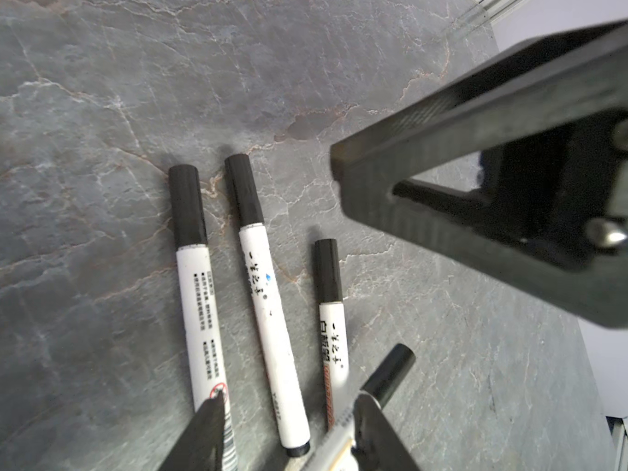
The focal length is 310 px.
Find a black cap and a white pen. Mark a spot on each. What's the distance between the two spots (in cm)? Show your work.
Black cap: at (238, 169), depth ~ 15.8 cm
White pen: at (291, 415), depth ~ 14.3 cm
Offset across the image ~ 11.2 cm
Depth offset = 15.8 - 14.3 = 1.5 cm
Total distance = sqrt(offset across the image**2 + depth offset**2) = sqrt(11.2**2 + 1.5**2) = 11.3 cm
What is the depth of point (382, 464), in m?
0.069
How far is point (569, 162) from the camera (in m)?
0.075
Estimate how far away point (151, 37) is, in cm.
15.2
